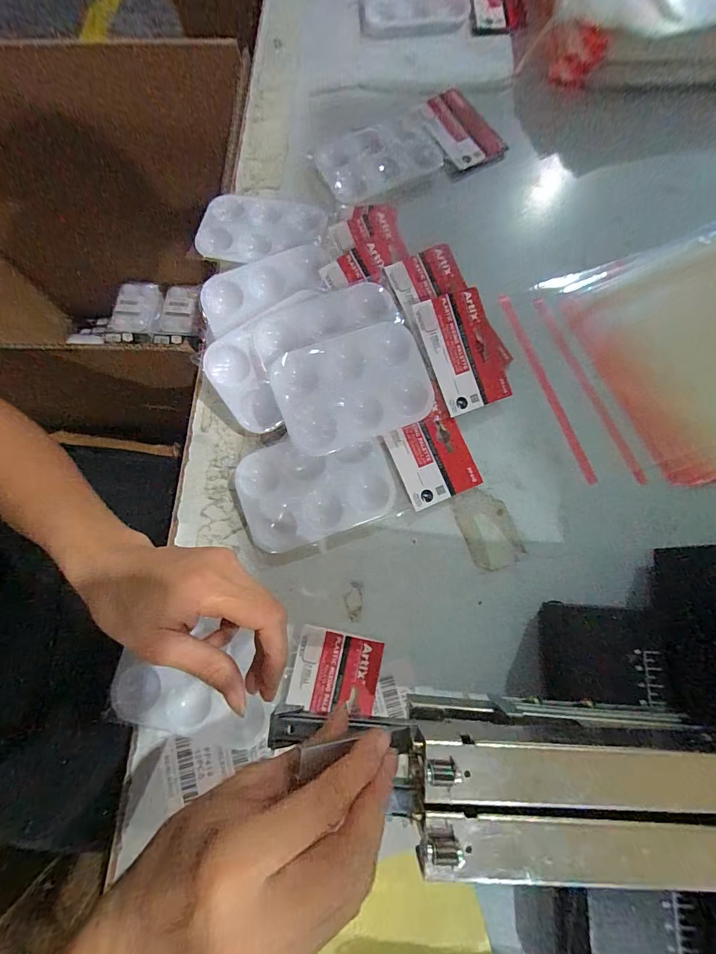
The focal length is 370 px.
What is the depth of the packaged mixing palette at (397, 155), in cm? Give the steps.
Opposite edges: (324, 184), (485, 119)
Actual span ≈ 18.8 cm
Apparent span = √((485 − 324)² + (184 − 119)²) = 174 px
Distance from the camera = focal length × actual span / apparent span = 370 × 18.8 / 174 = 40.0 cm
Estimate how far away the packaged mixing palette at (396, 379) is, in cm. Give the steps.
Opposite edges: (281, 413), (493, 343)
Actual span ≈ 18.9 cm
Apparent span = √((493 − 281)² + (413 − 343)²) = 223 px
Distance from the camera = focal length × actual span / apparent span = 370 × 18.9 / 223 = 31.4 cm
